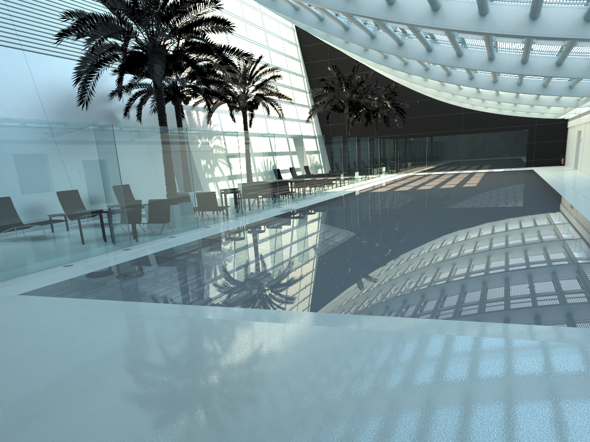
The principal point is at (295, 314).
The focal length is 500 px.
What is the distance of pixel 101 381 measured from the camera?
425 centimetres

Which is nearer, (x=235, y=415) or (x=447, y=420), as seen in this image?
(x=447, y=420)

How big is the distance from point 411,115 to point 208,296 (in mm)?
37631

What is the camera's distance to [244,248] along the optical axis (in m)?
10.6

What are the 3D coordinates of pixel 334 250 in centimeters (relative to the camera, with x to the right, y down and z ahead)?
(76, -123, 970)

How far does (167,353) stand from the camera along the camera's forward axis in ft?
15.7

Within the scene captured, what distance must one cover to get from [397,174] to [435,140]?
3.69 meters

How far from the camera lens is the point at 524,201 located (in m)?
15.9

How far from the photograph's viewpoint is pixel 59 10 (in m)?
18.4

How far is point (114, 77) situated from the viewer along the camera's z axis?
20490 mm

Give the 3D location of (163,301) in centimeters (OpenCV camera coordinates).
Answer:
(-179, -18, 682)

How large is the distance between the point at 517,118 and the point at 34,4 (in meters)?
32.3

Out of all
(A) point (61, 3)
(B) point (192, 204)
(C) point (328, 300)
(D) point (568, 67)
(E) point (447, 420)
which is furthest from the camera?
(A) point (61, 3)

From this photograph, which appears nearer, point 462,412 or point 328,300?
point 462,412

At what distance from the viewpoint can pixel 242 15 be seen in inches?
1271

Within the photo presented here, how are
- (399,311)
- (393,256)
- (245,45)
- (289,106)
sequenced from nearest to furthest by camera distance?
(399,311) → (393,256) → (245,45) → (289,106)

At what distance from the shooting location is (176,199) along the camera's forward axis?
1301 centimetres

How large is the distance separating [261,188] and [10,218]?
32.8ft

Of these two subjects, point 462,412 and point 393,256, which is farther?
point 393,256

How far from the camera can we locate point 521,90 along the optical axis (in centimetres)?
2052

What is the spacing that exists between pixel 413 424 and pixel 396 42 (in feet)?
53.4

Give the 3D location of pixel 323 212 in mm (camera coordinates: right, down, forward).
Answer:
(941, -3378, 16571)

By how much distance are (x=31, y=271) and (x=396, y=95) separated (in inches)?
1311
